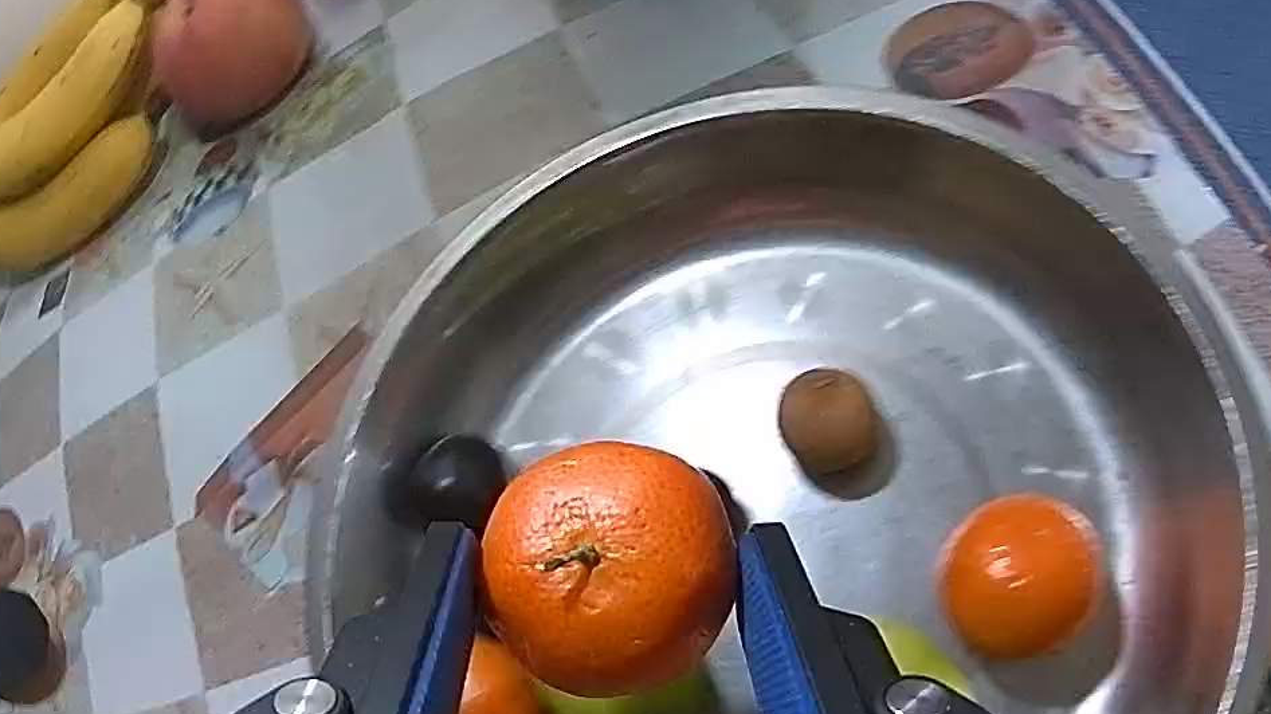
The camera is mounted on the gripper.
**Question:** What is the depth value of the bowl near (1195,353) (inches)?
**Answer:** About 5.9 in from the camera.

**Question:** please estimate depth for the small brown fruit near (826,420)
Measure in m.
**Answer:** 0.184 m.

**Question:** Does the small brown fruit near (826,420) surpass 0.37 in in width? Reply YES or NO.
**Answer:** YES

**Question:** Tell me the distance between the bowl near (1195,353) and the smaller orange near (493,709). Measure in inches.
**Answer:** roughly 7.0 in

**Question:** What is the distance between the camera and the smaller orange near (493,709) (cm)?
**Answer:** Around 17.3 cm.

